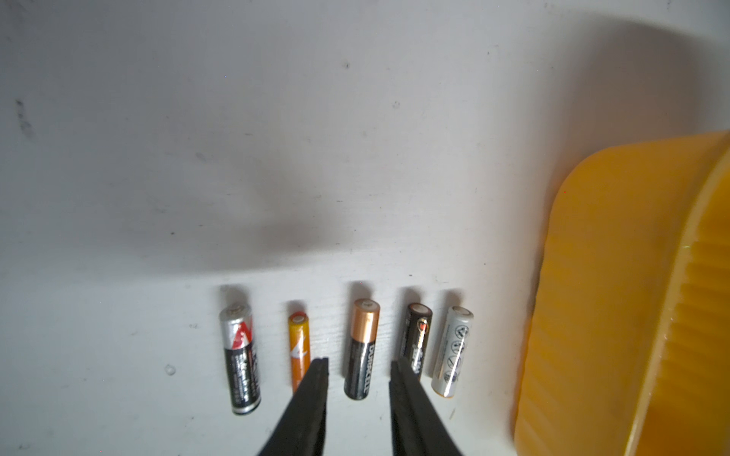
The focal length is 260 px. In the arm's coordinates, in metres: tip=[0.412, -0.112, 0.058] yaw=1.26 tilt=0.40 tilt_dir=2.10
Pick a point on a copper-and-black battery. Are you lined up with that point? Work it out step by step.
Copper-and-black battery: at (364, 344)
Going straight down, the gripper lands at: (339, 310)
Offset right in the picture ≈ 0.010 m
Offset up in the picture ≈ -0.012 m
Picture right, in the arm's axes = (cos(yaw), sin(yaw)) = (cos(1.26), sin(1.26)) = (0.306, 0.952)
Picture up, in the arm's axes = (-sin(yaw), cos(yaw)) = (-0.952, 0.306)
Move = offset right × picture right + offset up × picture up = 0.010 × (0.306, 0.952) + (-0.012) × (-0.952, 0.306) = (0.014, 0.006) m
Goal = tip + move = (0.412, -0.112) + (0.014, 0.006) = (0.426, -0.106) m
Length of the move = √(0.014² + 0.006²) = 0.015 m
Lined up (within 0.02 m)? 0.015 < 0.02, so yes
